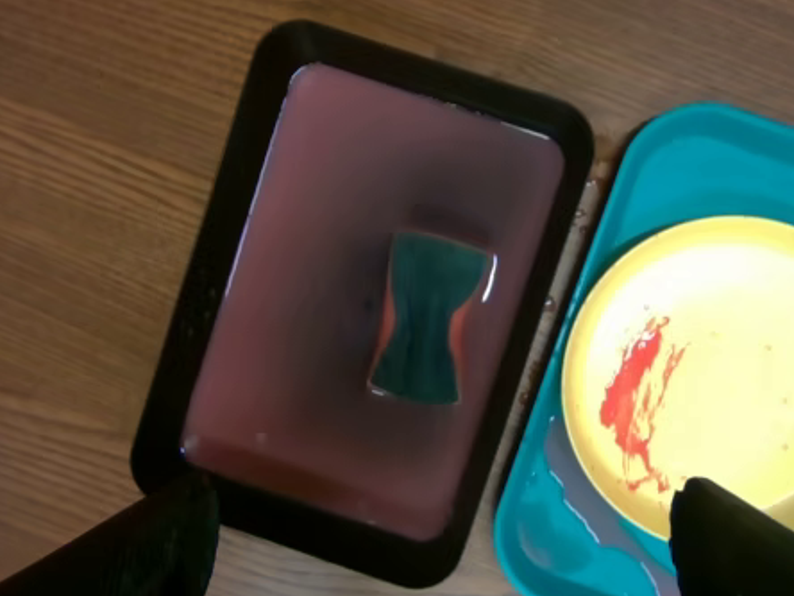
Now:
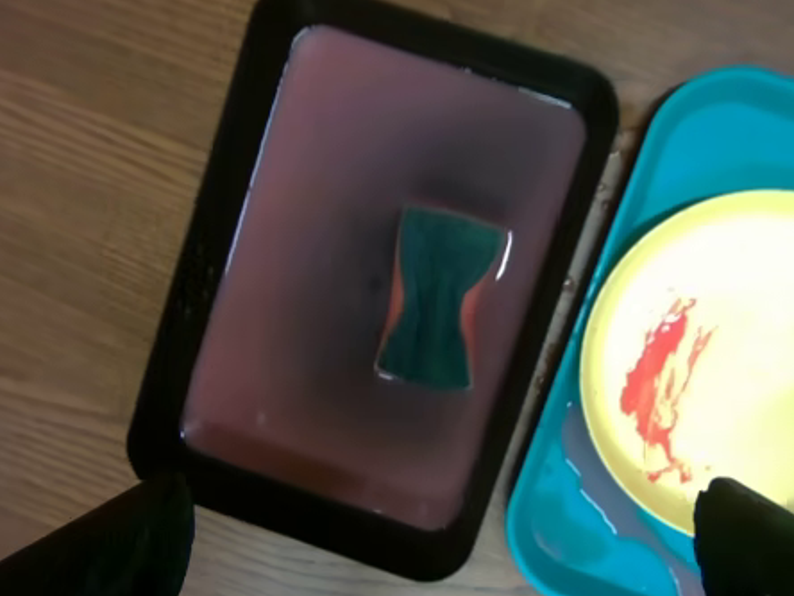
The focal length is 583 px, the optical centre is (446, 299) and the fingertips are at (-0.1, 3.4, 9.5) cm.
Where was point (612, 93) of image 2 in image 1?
[587, 127]
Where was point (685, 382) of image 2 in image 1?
[661, 396]
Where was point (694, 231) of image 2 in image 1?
[667, 254]
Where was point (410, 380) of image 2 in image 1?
[401, 396]
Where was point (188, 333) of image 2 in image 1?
[190, 353]
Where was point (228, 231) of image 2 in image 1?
[228, 256]
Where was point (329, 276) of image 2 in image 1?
[325, 298]
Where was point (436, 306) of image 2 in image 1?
[426, 326]
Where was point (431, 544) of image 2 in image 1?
[422, 554]
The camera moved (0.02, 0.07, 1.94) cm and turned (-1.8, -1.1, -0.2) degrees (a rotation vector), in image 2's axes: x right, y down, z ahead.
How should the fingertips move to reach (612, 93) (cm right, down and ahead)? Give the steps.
Match in image 1: (587, 127)
Lens distortion: small
Corrected for the turn = (587, 127) rotated by (1.8, 1.1, 0.2) degrees = (601, 107)
Parallax in y = 107 − 93 = 14 px
Pixels from centre = 107 − 299 = -192 px
Depth = (focal length × move down − pixels from centre × move ahead) / parallax = (583 × 0.07 − (-192) × 1.94) / 14 = (40.81 − (-372.48)) / 14 = 413.29 / 14 = 29.5 cm
Right of the camera = (x − centre x) × depth / focal length = (612 − 446) × 29.5 / 583 = 8.4 cm
Down from the camera = (y − centre y) × depth / focal length = (93 − 299) × 29.5 / 583 = -10.4 cm
Offset = (right, down, depth) − fingertips = (8.4, -10.4, 29.5) − (-0.1, 3.4, 9.5) = (8.5, -13.8, 20.0) cm
Between the fingers? no
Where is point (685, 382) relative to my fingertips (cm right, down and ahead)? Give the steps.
Match in image 1: (661, 396)
Lens distortion: small
Corrected for the turn = (661, 396) rotated by (1.8, 1.1, 0.2) degrees = (672, 379)
Parallax in x = 672 − 685 = -13 px
Pixels from centre = 672 − 446 = 226 px
Depth = (focal length × move right − pixels from centre × move ahead) / parallax = (583 × 0.02 − 226 × 1.94) / (-13) = (11.66 − 438.44) / (-13) = -426.78 / (-13) = 32.8 cm
Right of the camera ≈ 13.6 cm
Down from the camera ≈ 4.7 cm
Offset = (right, down, depth) − fingertips = (13.6, 4.7, 32.8) − (-0.1, 3.4, 9.5) = (13.7, 1.3, 23.3) cm
Between the fingers? no
